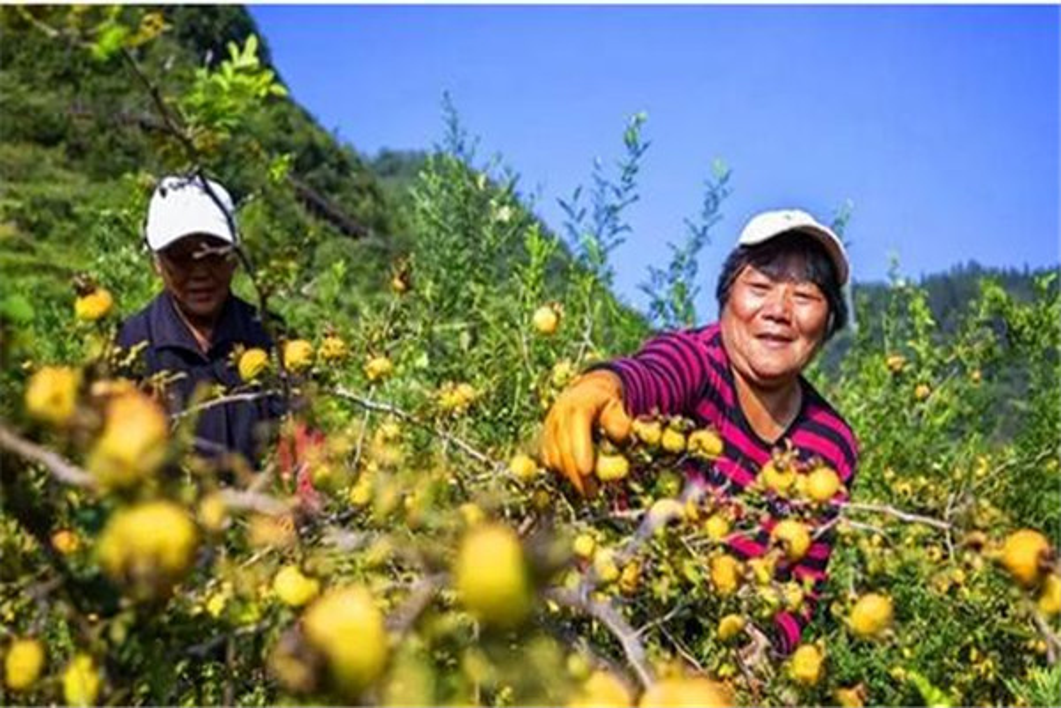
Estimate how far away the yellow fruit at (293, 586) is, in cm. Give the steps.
Edges: (275, 574), (312, 599)
Real span: about 3.5 cm
Span in pixels = sqrt((312 - 275)^2 + (599 - 574)^2) = 45 px
Focal length: about 1350 px
Distance = focal length * real span / span in pixels = 1350 * 3.5 / 45 = 105.0 cm
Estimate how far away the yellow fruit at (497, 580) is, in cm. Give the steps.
Edges: (492, 523), (492, 623)
Real span: about 6.1 cm
Span in pixels = 623 - 523 = 100 px
Distance = focal length * real span / span in pixels = 1350 * 6.1 / 100 = 82.3 cm
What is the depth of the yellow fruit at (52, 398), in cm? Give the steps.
Edges: (56, 366), (56, 424)
Real span: about 4.4 cm
Span in pixels = 424 - 366 = 58 px
Distance = focal length * real span / span in pixels = 1350 * 4.4 / 58 = 102.4 cm
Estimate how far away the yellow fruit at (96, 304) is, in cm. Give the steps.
Edges: (75, 316), (113, 297)
Real span: about 5.5 cm
Span in pixels = sqrt((113 - 75)^2 + (316 - 297)^2) = 42 px
Distance = focal length * real span / span in pixels = 1350 * 5.5 / 42 = 176.8 cm
